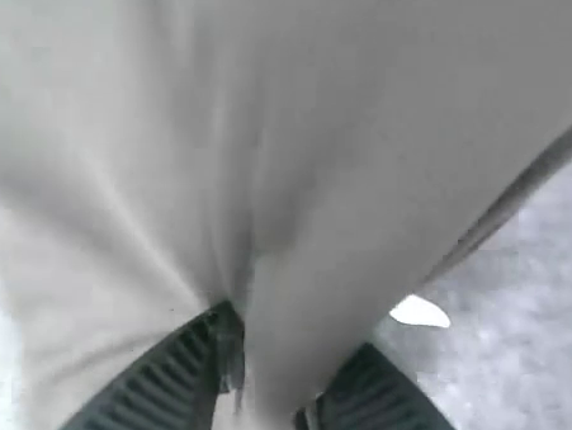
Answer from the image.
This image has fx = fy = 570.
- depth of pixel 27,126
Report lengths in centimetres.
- 15.1 cm.
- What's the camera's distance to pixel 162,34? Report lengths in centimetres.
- 13.8 cm.
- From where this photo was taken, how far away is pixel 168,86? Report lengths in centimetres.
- 14.2 cm.
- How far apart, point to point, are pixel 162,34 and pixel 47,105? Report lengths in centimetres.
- 3.6 cm.
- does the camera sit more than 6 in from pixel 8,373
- Yep.
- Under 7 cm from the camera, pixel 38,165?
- Nope.
